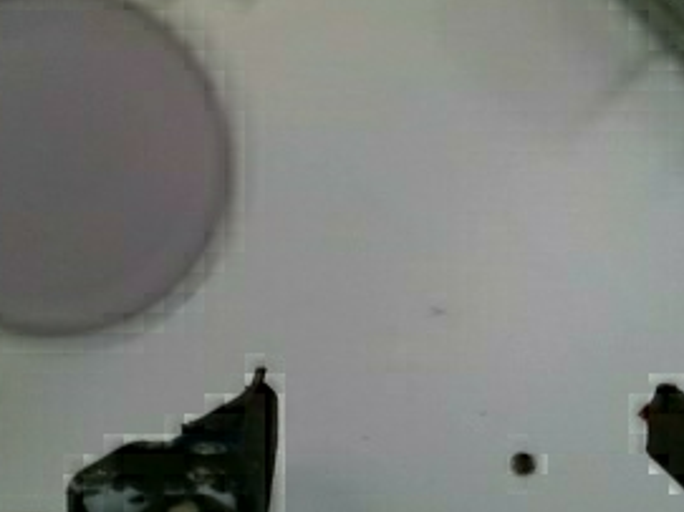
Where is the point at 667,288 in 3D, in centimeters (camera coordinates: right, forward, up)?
(23.0, 56.4, -2.3)

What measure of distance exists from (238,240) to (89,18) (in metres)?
0.18

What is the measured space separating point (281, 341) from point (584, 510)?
248 millimetres

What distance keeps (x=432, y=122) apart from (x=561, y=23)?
111 millimetres

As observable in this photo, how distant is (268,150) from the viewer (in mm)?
539

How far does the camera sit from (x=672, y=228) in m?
0.56

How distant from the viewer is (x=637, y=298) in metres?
0.56

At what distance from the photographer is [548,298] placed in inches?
22.05

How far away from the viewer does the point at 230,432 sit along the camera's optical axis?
128mm

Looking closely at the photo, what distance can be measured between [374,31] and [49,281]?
282 millimetres

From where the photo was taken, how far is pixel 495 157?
0.55 metres

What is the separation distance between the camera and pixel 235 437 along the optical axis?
0.12m

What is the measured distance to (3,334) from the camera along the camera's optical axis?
53.4 centimetres

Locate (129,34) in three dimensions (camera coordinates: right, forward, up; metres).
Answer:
(-0.143, 0.524, 0.150)

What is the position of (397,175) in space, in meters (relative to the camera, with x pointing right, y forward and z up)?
(0.039, 0.550, 0.057)

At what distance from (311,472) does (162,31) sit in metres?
0.33

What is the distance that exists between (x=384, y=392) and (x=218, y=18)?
0.932 ft

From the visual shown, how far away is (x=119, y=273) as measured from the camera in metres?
0.53
